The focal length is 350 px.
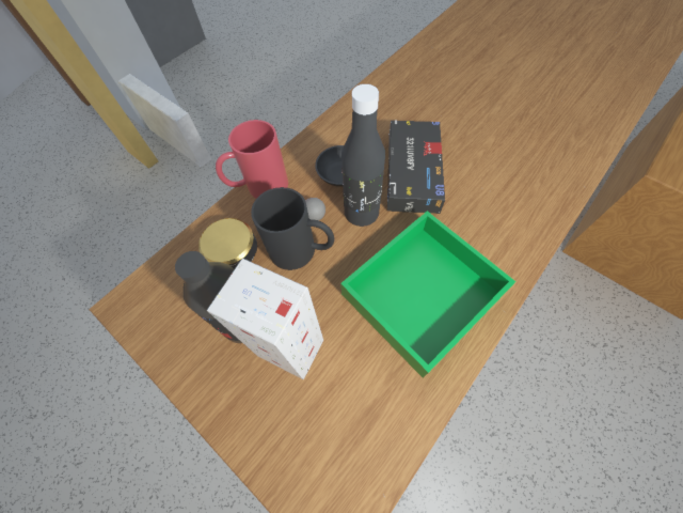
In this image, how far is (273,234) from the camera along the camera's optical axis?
45.9 cm

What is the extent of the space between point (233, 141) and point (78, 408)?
122.6 cm

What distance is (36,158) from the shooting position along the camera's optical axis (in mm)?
1783

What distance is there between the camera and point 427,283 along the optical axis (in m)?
0.532

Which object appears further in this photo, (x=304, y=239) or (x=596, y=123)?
(x=596, y=123)

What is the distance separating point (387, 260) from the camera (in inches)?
21.77

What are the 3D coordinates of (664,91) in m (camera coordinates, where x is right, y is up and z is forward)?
(1.710, 0.873, 1.862)

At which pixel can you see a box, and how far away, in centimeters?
(415, 167), 59.3 centimeters

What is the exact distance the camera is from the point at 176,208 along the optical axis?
160.7 cm

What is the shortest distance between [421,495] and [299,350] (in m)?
0.966

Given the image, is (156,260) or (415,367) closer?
(415,367)

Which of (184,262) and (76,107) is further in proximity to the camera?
(76,107)

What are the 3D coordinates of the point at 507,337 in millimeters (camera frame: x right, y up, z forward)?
(607, -295, 1286)

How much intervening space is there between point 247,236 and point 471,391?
101.3 cm

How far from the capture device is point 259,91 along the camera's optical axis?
77.52 inches

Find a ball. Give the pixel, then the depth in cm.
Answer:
(315, 208), 56.3 cm

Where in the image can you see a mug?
[257,165]

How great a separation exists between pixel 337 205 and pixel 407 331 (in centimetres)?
24.5

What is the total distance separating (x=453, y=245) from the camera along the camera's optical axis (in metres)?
0.538

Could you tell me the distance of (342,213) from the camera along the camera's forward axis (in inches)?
23.67
